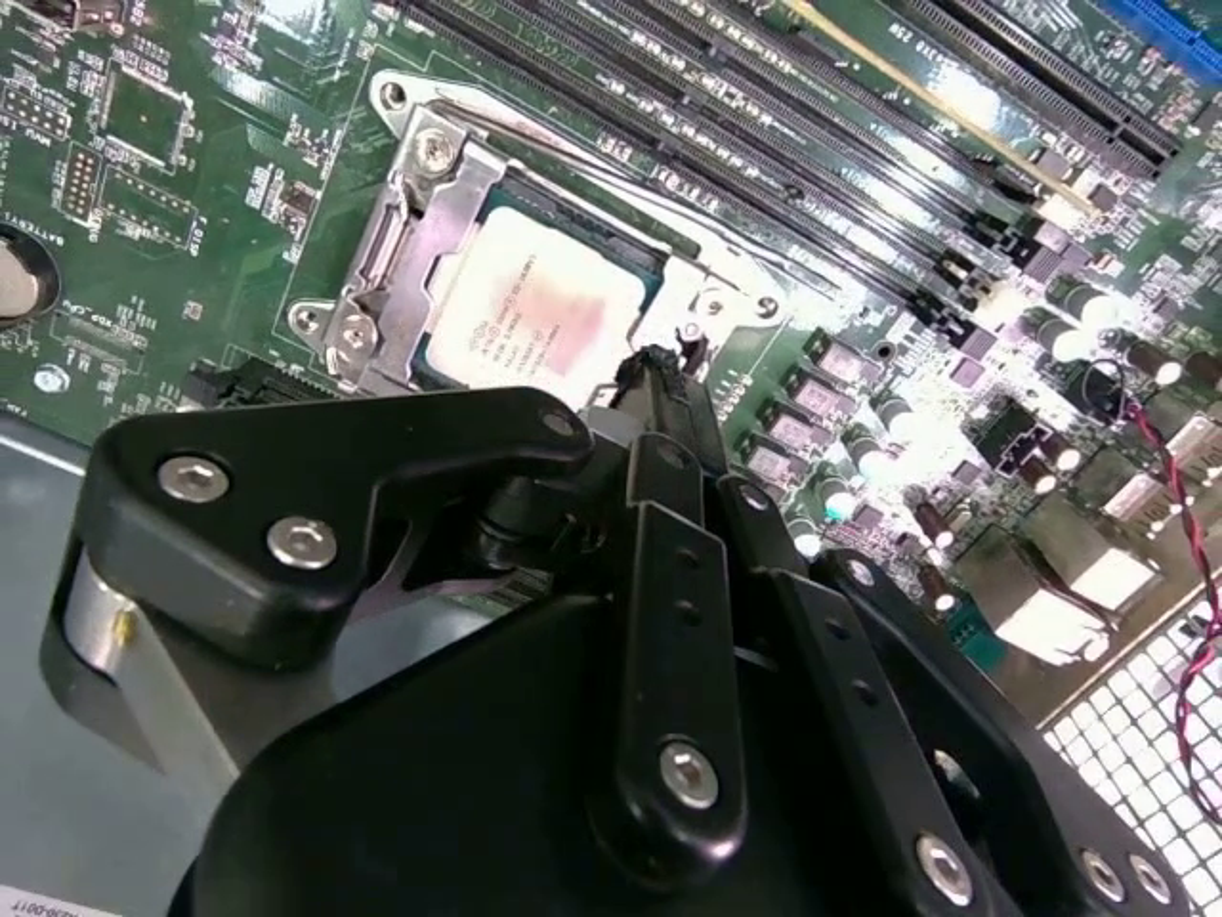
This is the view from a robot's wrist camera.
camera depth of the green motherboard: 170mm
